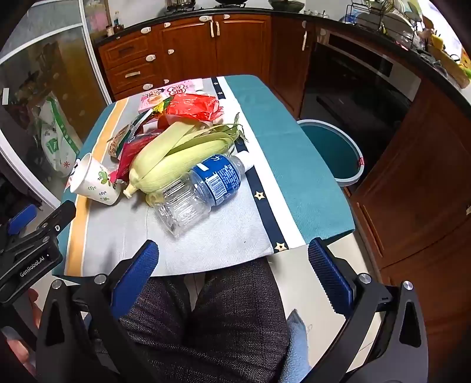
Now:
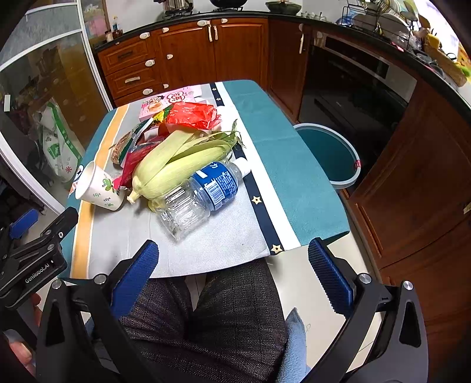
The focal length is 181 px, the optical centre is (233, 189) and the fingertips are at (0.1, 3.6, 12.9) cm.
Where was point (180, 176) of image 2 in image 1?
[179, 169]
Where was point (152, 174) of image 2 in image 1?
[150, 166]
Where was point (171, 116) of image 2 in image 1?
[171, 107]
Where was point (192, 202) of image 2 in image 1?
[192, 197]
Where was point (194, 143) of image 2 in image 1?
[194, 135]
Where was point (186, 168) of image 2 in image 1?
[186, 161]
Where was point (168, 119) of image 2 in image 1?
[168, 109]
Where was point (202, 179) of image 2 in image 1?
[203, 172]
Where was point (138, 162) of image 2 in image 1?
[136, 154]
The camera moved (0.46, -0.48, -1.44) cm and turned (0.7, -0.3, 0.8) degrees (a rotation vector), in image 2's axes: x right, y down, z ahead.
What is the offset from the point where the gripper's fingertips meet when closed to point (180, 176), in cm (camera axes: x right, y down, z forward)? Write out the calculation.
Match in image 1: (179, 169)
Lens distortion: small
Without the rotation = (179, 169) rotated by (-0.7, 0.3, -0.8) degrees = (180, 172)
Shift in y = 172 − 176 = -4 px, too small to triangulate
Depth ≈ 26.2 cm
Right of the camera ≈ -7.9 cm
Down from the camera ≈ -2.0 cm
From the fingertips = (right, down, depth) − fingertips = (-7.9, -2.0, 26.2) − (0.1, 3.6, 12.9) = (-8.0, -5.6, 13.3) cm
Is that point where the fingertips would close? no
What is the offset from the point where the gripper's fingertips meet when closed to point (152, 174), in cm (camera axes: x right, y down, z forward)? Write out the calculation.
Match in image 1: (150, 166)
Lens distortion: small
Without the rotation = (150, 166) rotated by (-0.7, 0.3, -0.8) degrees = (151, 169)
Shift in y = 169 − 174 = -5 px, too small to triangulate
Depth ≈ 24.0 cm
Right of the camera ≈ -11.4 cm
Down from the camera ≈ -2.2 cm
From the fingertips = (right, down, depth) − fingertips = (-11.4, -2.2, 24.0) − (0.1, 3.6, 12.9) = (-11.5, -5.8, 11.1) cm
Is that point where the fingertips would close? no
